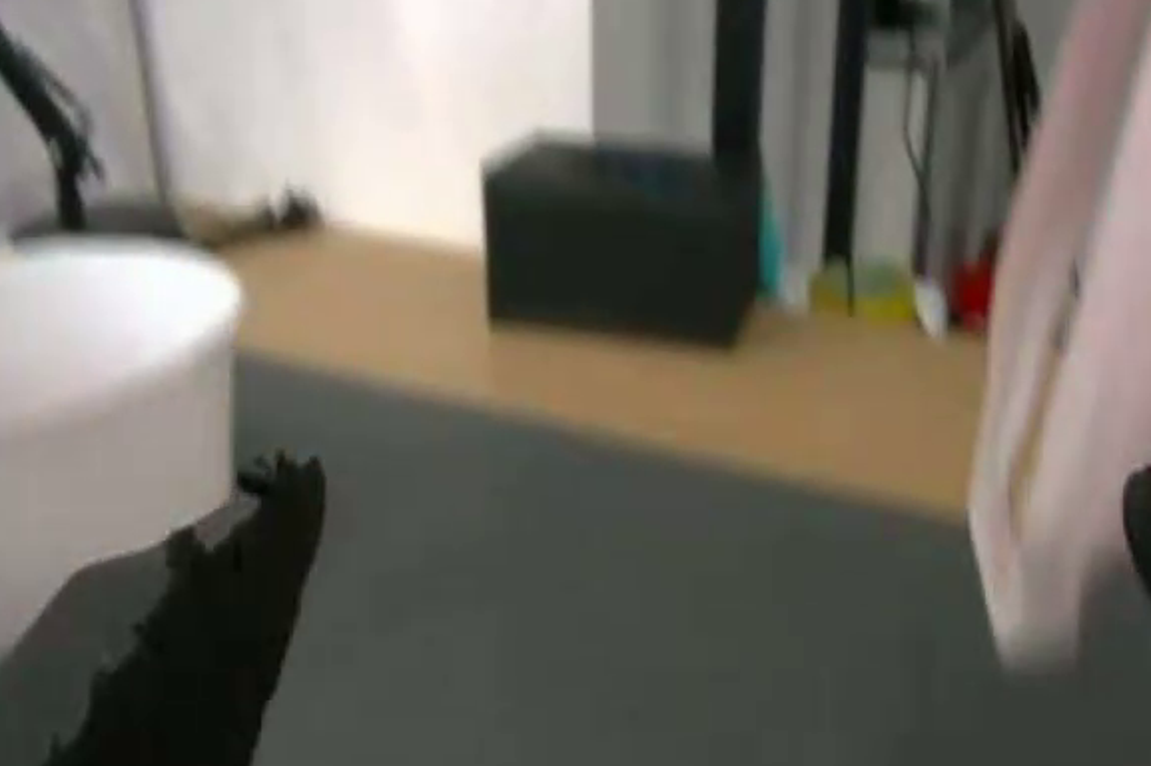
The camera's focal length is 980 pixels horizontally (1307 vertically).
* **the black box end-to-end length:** 21.6 cm
